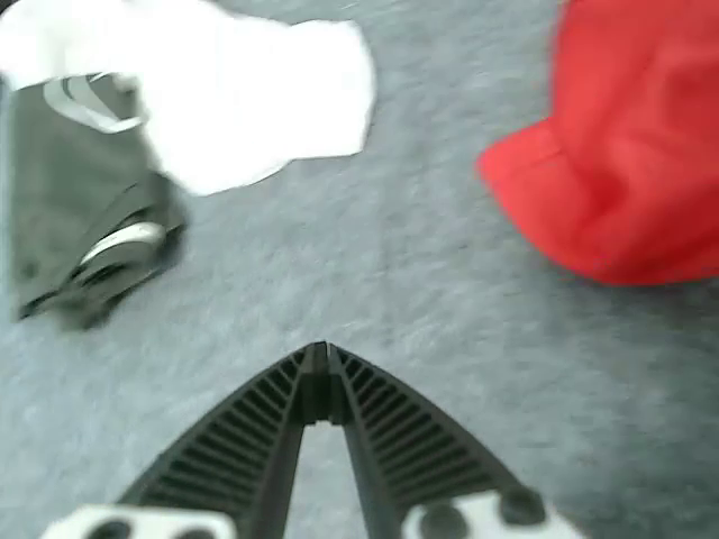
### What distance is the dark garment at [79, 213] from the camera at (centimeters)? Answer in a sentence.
Measured from the camera, the dark garment at [79, 213] is 35.1 cm away.

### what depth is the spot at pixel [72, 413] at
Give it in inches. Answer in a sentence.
The camera sees the spot at pixel [72, 413] at a depth of 13.9 in.

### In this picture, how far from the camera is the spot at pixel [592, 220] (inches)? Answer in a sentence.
Measured from the camera, the spot at pixel [592, 220] is 8.6 in away.

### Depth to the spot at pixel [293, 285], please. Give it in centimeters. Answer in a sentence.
The spot at pixel [293, 285] lies at roughly 31.5 cm from the camera.

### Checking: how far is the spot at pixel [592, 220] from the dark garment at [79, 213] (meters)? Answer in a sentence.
The estimated distance from the dark garment at [79, 213] to the spot at pixel [592, 220] is 0.322 m.

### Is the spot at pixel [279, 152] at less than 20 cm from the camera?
no

